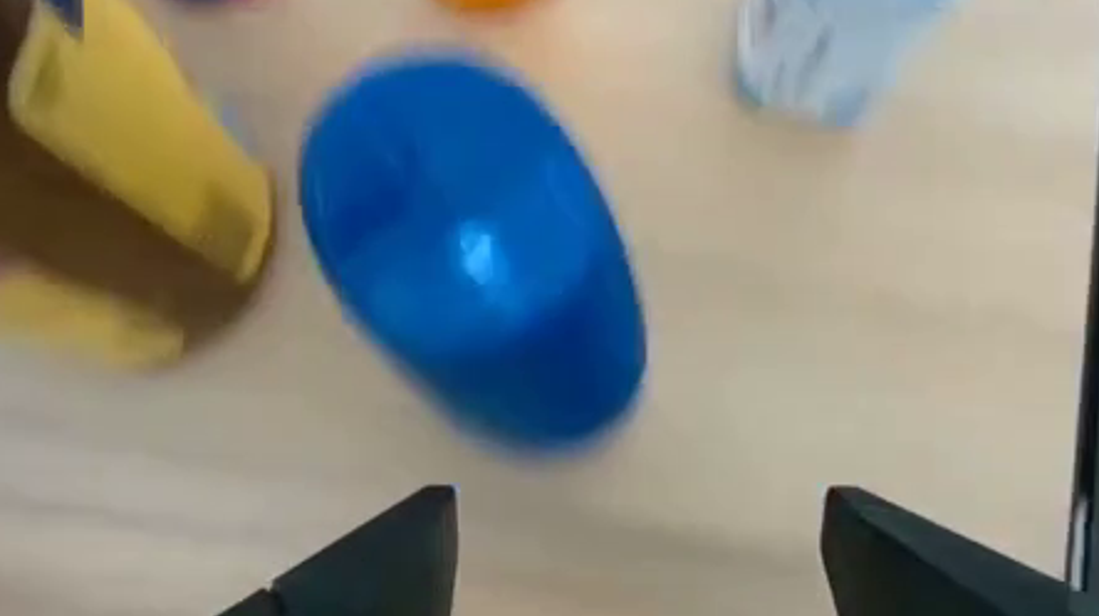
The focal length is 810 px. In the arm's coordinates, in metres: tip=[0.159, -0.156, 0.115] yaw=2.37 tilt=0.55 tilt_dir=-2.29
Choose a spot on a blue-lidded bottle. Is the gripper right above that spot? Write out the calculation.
Blue-lidded bottle: at (474, 253)
Spot straight below the gripper: (629, 522)
Error right in the image ≈ -0.024 m
Error up in the image ≈ 0.034 m
Image right, in the arm's axes = (cos(yaw), sin(yaw)) = (cos(2.37), sin(2.37)) = (-0.717, 0.697)
Image up, in the arm's axes = (-sin(yaw), cos(yaw)) = (-0.697, -0.717)
Move = error right * image right + error up * image up = -0.024 * (-0.717, 0.697) + 0.034 * (-0.697, -0.717) = (-0.006, -0.041) m
Goal = tip + move = (0.159, -0.156) + (-0.006, -0.041) = (0.153, -0.197) m
Length of the move = sqrt((-0.006)^2 + (-0.041)^2) = 0.041 m
Lined up (within 0.02 m)? 0.041 >= 0.02, so no
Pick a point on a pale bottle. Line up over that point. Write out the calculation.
Pale bottle: at (842, 6)
Spot straight below the gripper: (629, 522)
Error right in the image ≈ 0.043 m
Error up in the image ≈ 0.102 m
Image right, in the arm's axes = (cos(yaw), sin(yaw)) = (cos(2.37), sin(2.37)) = (-0.717, 0.697)
Image up, in the arm's axes = (-sin(yaw), cos(yaw)) = (-0.697, -0.717)
Move = error right * image right + error up * image up = 0.043 * (-0.717, 0.697) + 0.102 * (-0.697, -0.717) = (-0.102, -0.043) m
Goal = tip + move = (0.159, -0.156) + (-0.102, -0.043) = (0.057, -0.199) m
Length of the move = sqrt((-0.102)^2 + (-0.043)^2) = 0.111 m
Lined up before moving (within 0.02 m)? 0.111 >= 0.02, so no
